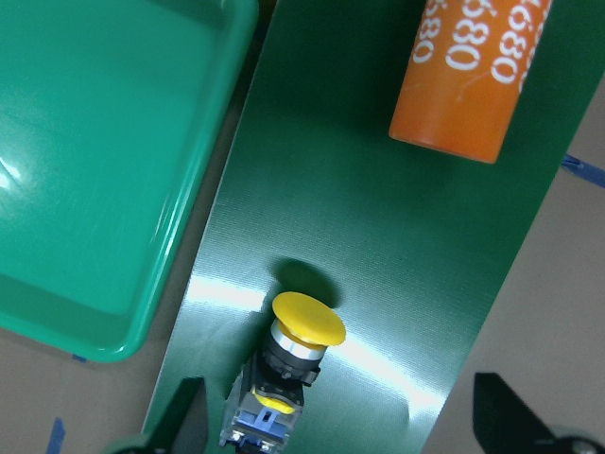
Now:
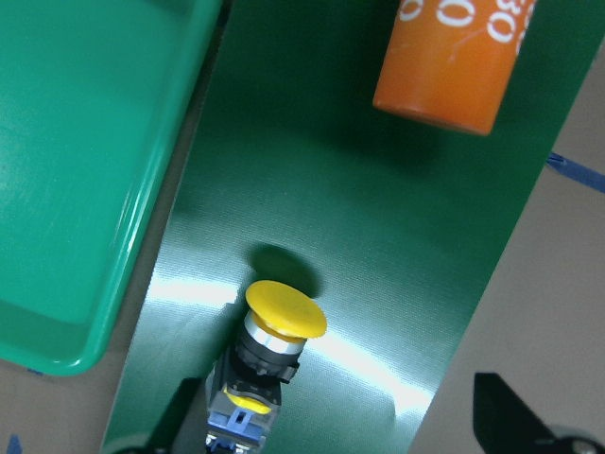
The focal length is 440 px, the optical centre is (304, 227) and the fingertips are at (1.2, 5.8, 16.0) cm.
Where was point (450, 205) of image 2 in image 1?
[461, 222]
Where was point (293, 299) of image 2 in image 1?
[315, 310]
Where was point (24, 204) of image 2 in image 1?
[72, 204]
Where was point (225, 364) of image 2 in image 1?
[253, 368]
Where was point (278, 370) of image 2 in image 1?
[301, 374]
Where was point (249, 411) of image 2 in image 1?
[274, 411]
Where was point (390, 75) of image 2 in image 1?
[404, 110]
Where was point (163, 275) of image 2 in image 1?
[198, 283]
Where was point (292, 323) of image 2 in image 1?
[314, 332]
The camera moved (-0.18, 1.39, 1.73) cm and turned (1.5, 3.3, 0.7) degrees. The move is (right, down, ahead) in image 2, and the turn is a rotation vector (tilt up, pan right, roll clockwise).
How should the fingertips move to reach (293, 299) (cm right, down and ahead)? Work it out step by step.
Same point in image 1: (315, 310)
Lens distortion: small
With the camera's turn undone = (315, 310) rotated by (-1.5, -3.3, -0.7) degrees = (291, 322)
Parallax in y = 322 - 299 = 23 px
Pixels from centre = 322 - 227 = 95 px
Depth = (focal length * move down - pixels from centre * move ahead) / parallax = (440 * 1.39 - 95 * 1.73) / 23 = (611.6 - 164.35) / 23 = 447.25 / 23 = 19.4 cm
Right of the camera = (x - centre x) * depth / focal length = (293 - 304) * 19.4 / 440 = -0.5 cm
Down from the camera = (y - centre y) * depth / focal length = (299 - 227) * 19.4 / 440 = 3.2 cm
Offset = (right, down, depth) - fingertips = (-0.5, 3.2, 19.4) - (1.2, 5.8, 16.0) = (-1.7, -2.6, 3.4) cm
If I closed now, would that point be between the fingertips? no
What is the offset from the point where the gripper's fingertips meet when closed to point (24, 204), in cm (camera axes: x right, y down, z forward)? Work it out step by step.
Same point in image 1: (72, 204)
Lens distortion: small
With the camera's turn undone = (72, 204) rotated by (-1.5, -3.3, -0.7) degrees = (39, 218)
Parallax in x = 39 - 24 = 15 px
Pixels from centre = 39 - 304 = -265 px
Depth = (focal length * move right - pixels from centre * move ahead) / parallax = (440 * (-0.18) - (-265) * 1.73) / 15 = (-79.2 - (-458.45)) / 15 = 379.25 / 15 = 25.3 cm
Right of the camera = (x - centre x) * depth / focal length = (24 - 304) * 25.3 / 440 = -16.1 cm
Down from the camera = (y - centre y) * depth / focal length = (204 - 227) * 25.3 / 440 = -1.3 cm
Offset = (right, down, depth) - fingertips = (-16.1, -1.3, 25.3) - (1.2, 5.8, 16.0) = (-17.3, -7.1, 9.3) cm
If I closed now, would that point be between the fingertips? no
